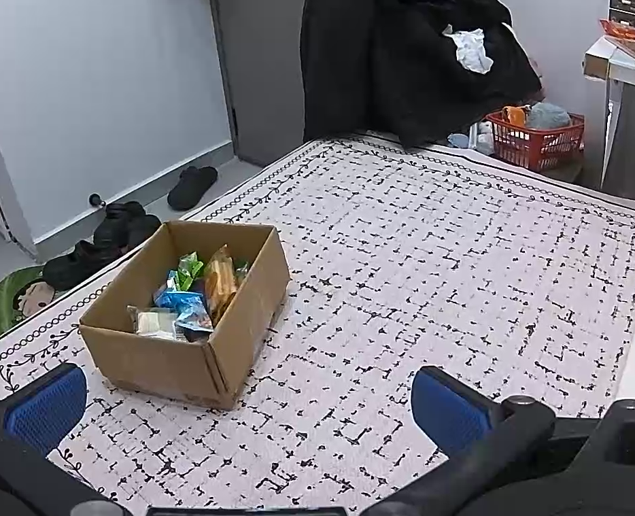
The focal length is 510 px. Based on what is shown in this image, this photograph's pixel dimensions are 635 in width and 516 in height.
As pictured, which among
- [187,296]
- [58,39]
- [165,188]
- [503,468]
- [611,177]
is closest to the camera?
[503,468]

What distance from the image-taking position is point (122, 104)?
1.557 metres

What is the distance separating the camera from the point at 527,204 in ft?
2.372

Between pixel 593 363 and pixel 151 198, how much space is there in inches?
63.00

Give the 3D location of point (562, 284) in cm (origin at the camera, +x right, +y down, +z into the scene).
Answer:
(30.2, 3.3, 57.1)

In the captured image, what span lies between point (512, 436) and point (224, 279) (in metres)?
0.491

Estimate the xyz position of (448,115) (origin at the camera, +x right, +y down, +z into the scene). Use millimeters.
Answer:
(252, -264, 912)

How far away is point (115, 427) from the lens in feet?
1.528

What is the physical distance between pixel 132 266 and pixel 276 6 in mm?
1294

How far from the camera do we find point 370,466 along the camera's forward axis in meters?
0.405

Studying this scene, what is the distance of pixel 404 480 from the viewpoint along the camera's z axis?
0.391m

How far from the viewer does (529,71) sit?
0.953 meters

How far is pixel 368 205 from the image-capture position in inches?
30.02

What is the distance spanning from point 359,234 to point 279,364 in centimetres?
25.1

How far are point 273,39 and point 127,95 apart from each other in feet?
1.750

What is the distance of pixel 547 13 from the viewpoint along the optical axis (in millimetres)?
1013

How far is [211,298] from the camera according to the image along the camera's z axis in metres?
0.546

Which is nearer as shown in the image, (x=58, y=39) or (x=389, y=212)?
(x=389, y=212)

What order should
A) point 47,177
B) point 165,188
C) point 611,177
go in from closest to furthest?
point 611,177 < point 47,177 < point 165,188

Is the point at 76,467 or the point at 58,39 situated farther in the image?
the point at 58,39

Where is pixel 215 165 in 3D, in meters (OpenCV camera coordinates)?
(-0.402, -0.367, 1.962)

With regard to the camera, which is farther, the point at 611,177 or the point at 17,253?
the point at 17,253

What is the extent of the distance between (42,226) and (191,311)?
1.224 meters
